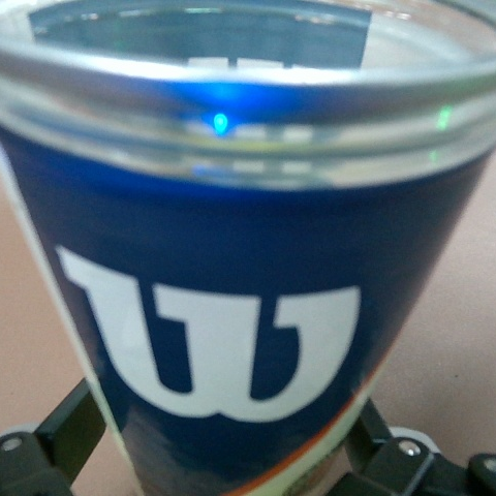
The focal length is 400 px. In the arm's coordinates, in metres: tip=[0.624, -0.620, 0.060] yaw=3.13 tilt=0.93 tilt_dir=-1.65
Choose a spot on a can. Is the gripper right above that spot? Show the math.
Can: at (224, 248)
Where the gripper would land: (224, 403)
Error right in the image ≈ -0.002 m
Error up in the image ≈ 0.029 m
Image right, in the arm's axes = (cos(yaw), sin(yaw)) = (cos(3.13), sin(3.13)) = (-1.000, 0.012)
Image up, in the arm's axes = (-sin(yaw), cos(yaw)) = (-0.012, -1.000)
Move = error right * image right + error up * image up = -0.002 * (-1.000, 0.012) + 0.029 * (-0.012, -1.000) = (0.002, -0.029) m
Goal = tip + move = (0.624, -0.620) + (0.002, -0.029) = (0.626, -0.649) m
Distance to move = sqrt(0.002^2 + (-0.029)^2) = 0.029 m
Lined up (within 0.02 m)? 0.029 >= 0.02, so no
